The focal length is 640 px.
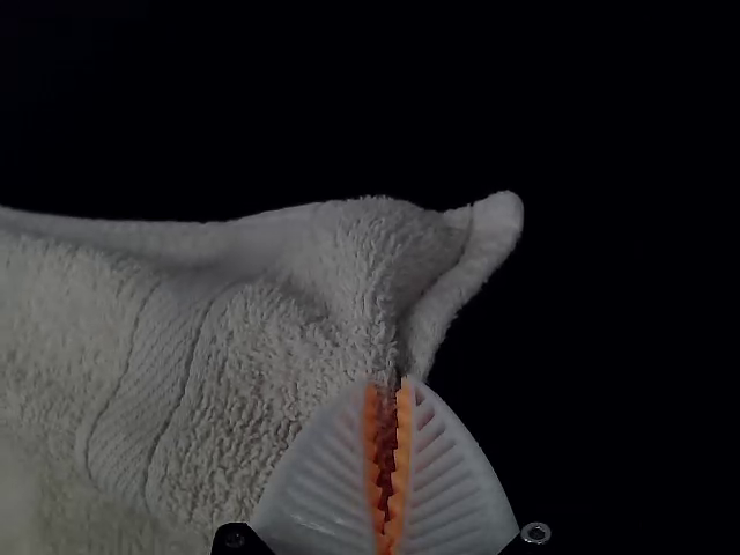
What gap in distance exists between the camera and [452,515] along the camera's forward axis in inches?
3.72
